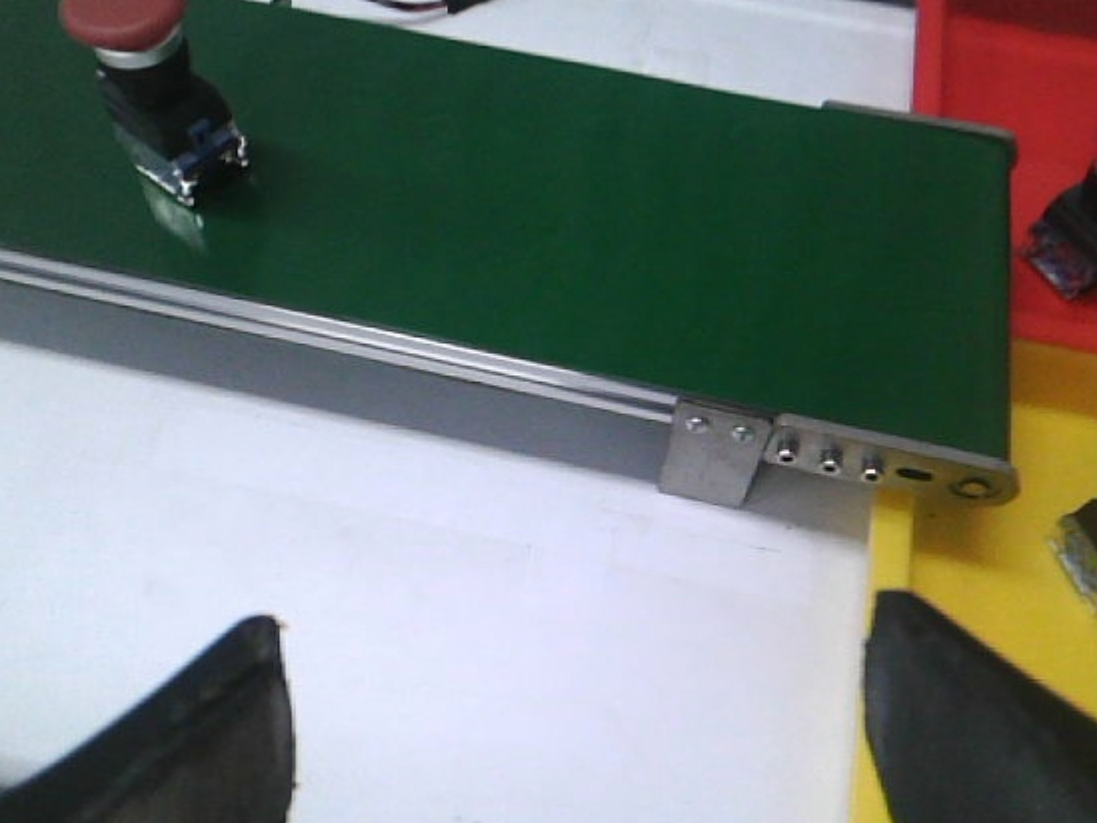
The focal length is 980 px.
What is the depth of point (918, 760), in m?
0.101
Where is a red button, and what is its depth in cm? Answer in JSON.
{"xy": [122, 4], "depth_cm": 30.8}
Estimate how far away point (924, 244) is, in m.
0.361
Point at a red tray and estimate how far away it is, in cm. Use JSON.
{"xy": [1038, 44], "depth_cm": 51.6}
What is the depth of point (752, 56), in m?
0.509
